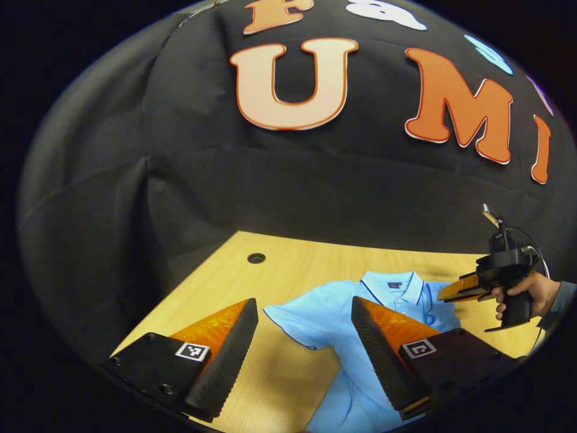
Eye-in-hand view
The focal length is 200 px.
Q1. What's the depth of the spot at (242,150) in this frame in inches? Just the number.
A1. 20.3

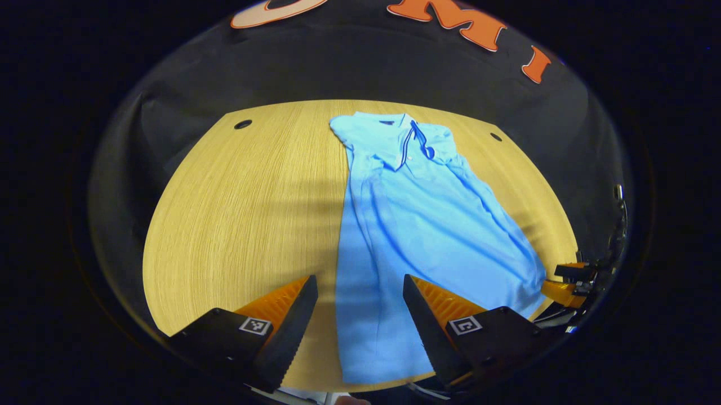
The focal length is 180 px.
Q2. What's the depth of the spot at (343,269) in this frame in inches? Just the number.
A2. 7.8

